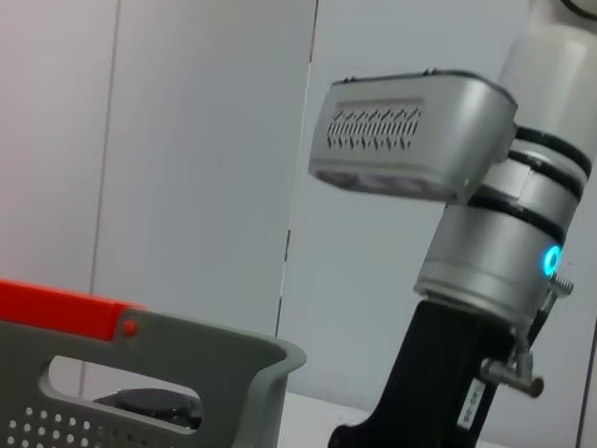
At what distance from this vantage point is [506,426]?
2.845 ft

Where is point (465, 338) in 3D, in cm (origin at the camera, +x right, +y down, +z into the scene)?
(7.5, 5.2, 34.2)

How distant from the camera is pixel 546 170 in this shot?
13.79 inches

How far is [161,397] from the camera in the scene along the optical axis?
1.655 feet

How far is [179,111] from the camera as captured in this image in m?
0.726

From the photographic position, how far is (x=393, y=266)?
92.2cm

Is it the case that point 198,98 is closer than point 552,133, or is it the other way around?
point 552,133

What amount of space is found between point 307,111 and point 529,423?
458mm

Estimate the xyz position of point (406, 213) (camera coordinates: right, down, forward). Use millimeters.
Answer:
(131, -12, 916)

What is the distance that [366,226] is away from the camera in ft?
3.069

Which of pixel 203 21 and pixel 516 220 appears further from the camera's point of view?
pixel 203 21

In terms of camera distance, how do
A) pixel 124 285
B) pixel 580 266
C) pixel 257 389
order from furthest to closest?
1. pixel 580 266
2. pixel 124 285
3. pixel 257 389

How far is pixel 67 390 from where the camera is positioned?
62.6 cm

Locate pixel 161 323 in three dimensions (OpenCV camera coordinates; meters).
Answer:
(-0.078, 0.056, 0.435)

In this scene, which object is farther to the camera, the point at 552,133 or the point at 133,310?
the point at 133,310

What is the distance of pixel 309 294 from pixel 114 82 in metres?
0.420

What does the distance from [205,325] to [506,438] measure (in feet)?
1.840

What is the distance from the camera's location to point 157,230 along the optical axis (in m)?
0.715

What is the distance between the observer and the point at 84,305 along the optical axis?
17.94 inches

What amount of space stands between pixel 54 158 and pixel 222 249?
27.7cm

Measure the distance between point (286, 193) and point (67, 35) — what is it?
16.57 inches

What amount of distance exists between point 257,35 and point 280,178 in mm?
178

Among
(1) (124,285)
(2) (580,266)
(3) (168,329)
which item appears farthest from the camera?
(2) (580,266)
